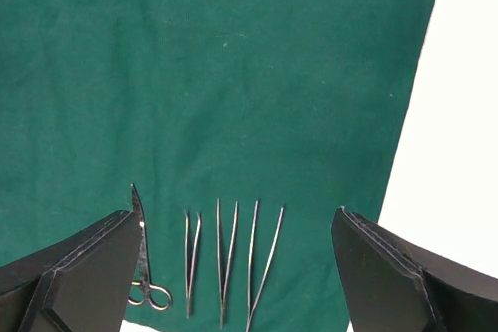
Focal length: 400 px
Prompt: can u tell if the cloth located at (196, 64) is left or right of gripper
(A) right (B) left
Response: (B) left

Prompt: To grab the scissors located at (143, 284), do I steer left or right?
(A) left (B) right
Response: (A) left

Prompt: From where this photo was taken, how far away is the cloth located at (196, 64)?
(A) 45.6 cm (B) 17.8 cm (C) 28.5 cm
Response: (C) 28.5 cm

Prompt: Forward gap along the tool axis between gripper tips and the scissors located at (143, 284)?
(A) 4.0 cm (B) 7.4 cm
Response: (B) 7.4 cm

